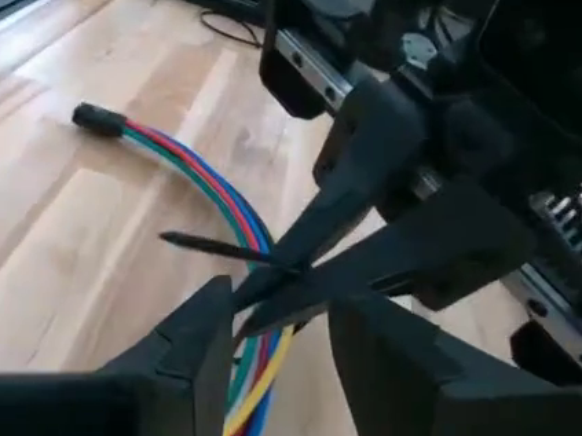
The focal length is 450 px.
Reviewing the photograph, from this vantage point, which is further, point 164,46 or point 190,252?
point 164,46

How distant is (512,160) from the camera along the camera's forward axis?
0.468 ft

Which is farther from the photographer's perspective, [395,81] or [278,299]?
[395,81]

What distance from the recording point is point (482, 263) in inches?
5.39

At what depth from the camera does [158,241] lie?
249mm

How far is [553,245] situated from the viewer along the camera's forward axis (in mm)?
146

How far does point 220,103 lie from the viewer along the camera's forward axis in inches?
15.02

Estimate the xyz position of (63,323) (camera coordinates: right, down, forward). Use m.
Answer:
(-0.103, 0.048, 0.191)

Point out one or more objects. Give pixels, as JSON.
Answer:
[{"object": "cables", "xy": [207, 187]}]

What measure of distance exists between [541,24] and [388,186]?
0.059 meters

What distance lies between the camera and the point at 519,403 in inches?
1.87

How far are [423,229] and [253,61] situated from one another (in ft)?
1.226

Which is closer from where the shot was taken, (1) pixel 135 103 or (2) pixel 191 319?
(2) pixel 191 319

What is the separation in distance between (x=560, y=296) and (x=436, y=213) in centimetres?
4.7

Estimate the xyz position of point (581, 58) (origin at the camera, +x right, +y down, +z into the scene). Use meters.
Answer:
(0.074, -0.041, 0.123)

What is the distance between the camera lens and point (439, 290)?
0.148 meters

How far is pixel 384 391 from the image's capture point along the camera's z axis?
3.01 inches
